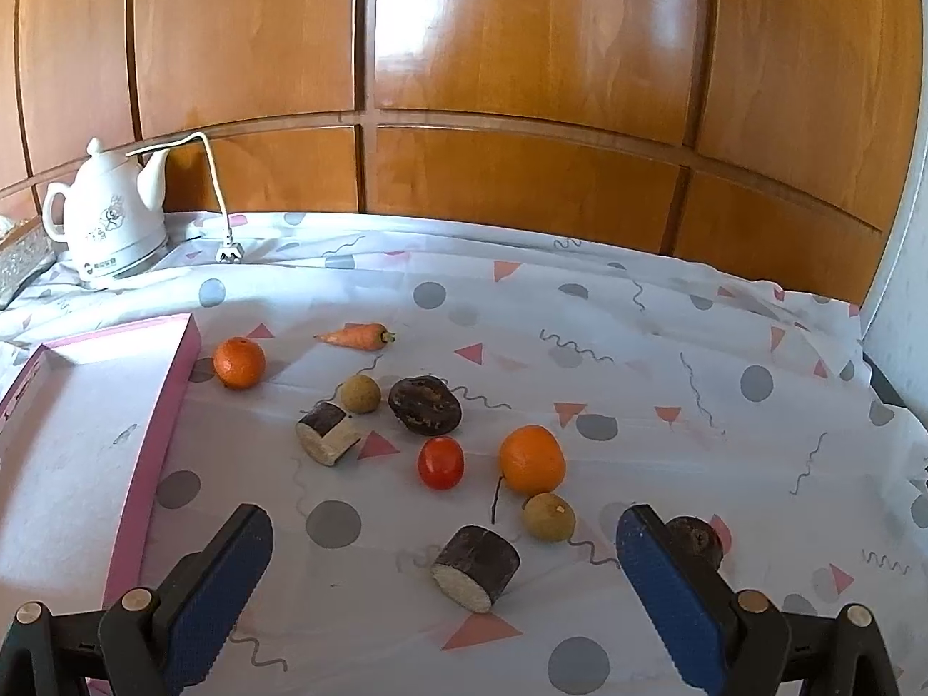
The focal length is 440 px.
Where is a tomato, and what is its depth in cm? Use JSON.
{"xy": [440, 463], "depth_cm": 23.9}
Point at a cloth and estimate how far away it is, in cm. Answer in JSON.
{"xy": [667, 380], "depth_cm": 33.6}
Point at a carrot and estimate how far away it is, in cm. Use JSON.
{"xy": [355, 335], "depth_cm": 34.2}
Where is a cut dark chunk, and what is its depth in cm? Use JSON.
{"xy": [475, 567], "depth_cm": 17.7}
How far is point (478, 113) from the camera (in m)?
0.43
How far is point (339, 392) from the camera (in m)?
0.31
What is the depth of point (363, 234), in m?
0.49
